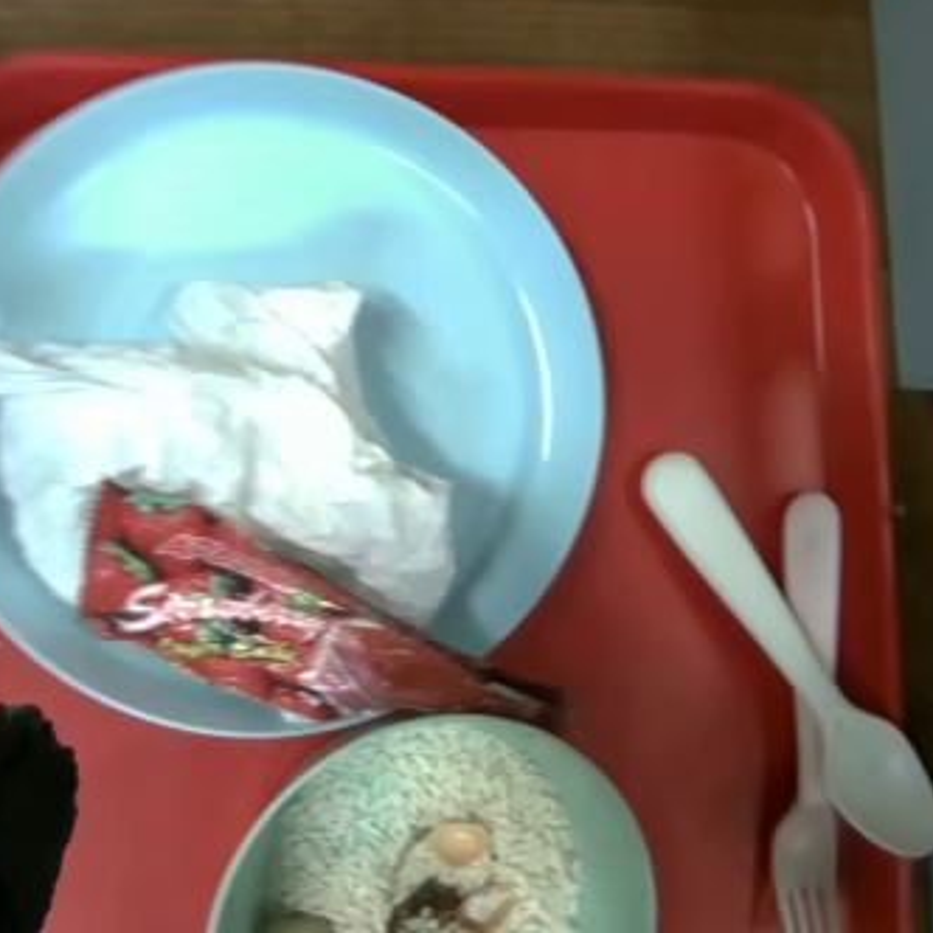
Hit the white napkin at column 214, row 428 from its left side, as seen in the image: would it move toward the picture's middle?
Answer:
yes
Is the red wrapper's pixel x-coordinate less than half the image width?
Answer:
yes
